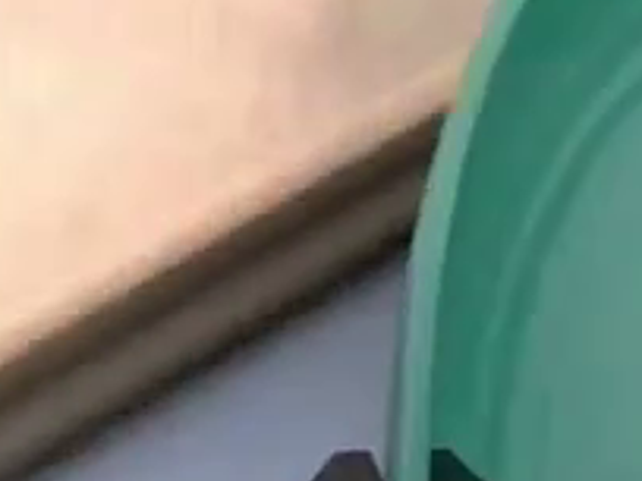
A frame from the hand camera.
Is it the case that pixel (539, 457) is closer to the camera than pixel (272, 212)?
Yep
Find the depth of pixel (583, 187).
0.145 metres
In the actual world, pixel (272, 212) is how far from pixel (599, 42)?
0.065 metres
what is distance between pixel (309, 356) and pixel (539, 457)
0.063 metres
Let me know the depth of pixel (309, 356).
0.187 metres
